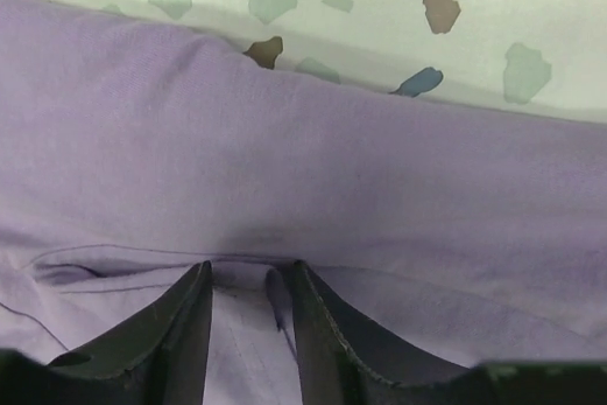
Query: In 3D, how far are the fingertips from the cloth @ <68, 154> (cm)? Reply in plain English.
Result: Measured from the fingertips, the cloth @ <68, 154> is 7.1 centimetres away.
